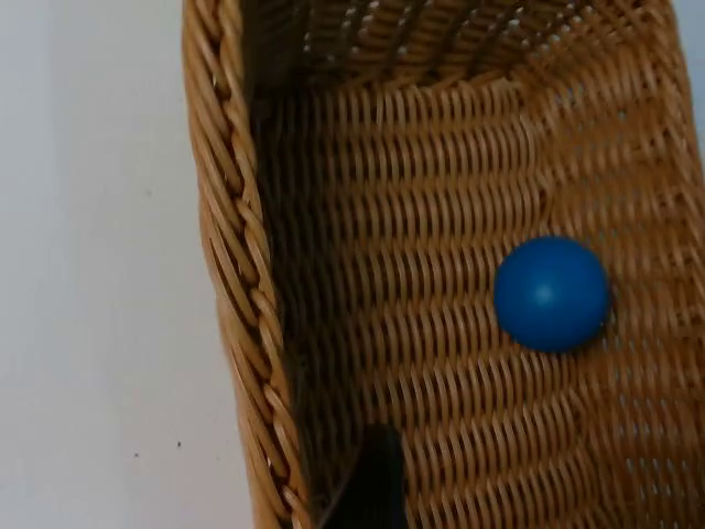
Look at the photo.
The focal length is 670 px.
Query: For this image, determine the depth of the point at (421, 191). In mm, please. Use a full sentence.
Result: In camera coordinates, the point at (421, 191) has a depth of 275 millimeters.
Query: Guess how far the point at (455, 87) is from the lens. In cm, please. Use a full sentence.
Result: The z-distance from the camera to the point at (455, 87) is 28.6 centimeters.
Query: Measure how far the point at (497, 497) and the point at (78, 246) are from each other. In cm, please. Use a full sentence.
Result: Between the point at (497, 497) and the point at (78, 246), the distance is 18.5 centimeters.
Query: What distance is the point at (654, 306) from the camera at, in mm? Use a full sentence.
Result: From where the picture was taken, the point at (654, 306) is about 275 millimeters away.
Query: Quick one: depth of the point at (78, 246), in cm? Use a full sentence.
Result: The camera sees the point at (78, 246) at a depth of 22.5 centimeters.
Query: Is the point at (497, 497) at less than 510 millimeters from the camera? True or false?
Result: true
